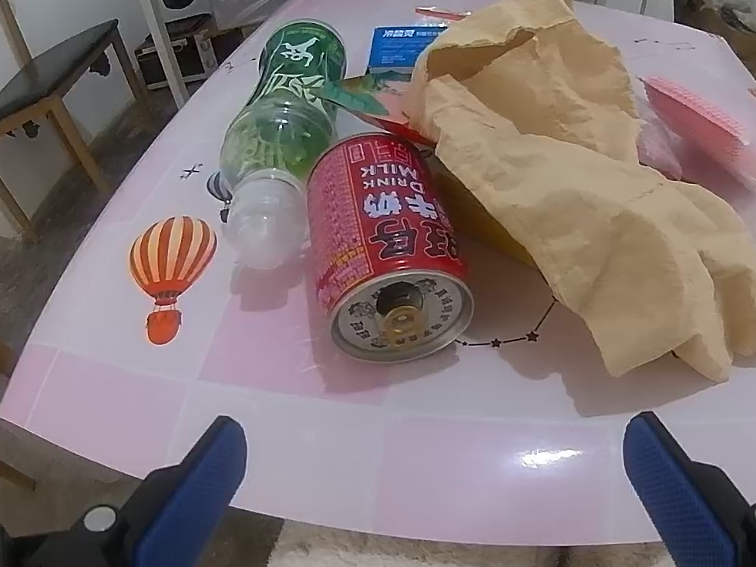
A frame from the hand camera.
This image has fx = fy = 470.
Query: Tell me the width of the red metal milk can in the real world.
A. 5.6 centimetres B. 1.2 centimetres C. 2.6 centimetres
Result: A. 5.6 centimetres
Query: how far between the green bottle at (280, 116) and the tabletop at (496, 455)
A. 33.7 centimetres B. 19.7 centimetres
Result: B. 19.7 centimetres
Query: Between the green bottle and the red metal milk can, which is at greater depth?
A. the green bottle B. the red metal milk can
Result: A. the green bottle
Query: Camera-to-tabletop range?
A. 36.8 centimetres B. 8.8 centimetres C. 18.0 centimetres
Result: C. 18.0 centimetres
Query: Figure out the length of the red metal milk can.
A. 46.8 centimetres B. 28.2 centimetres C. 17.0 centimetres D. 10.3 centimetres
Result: D. 10.3 centimetres
